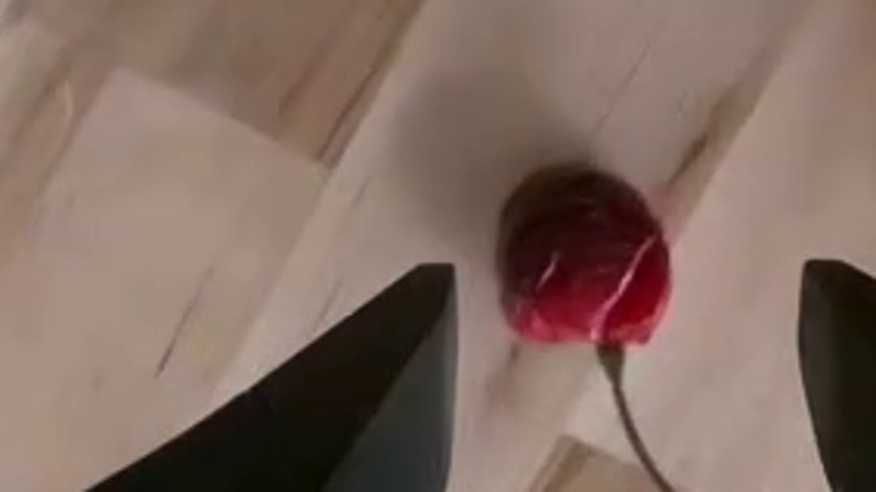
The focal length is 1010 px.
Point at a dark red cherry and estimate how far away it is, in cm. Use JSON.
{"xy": [586, 255], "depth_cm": 12.0}
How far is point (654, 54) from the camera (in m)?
0.133
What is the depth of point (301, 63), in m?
0.130
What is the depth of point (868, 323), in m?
0.088
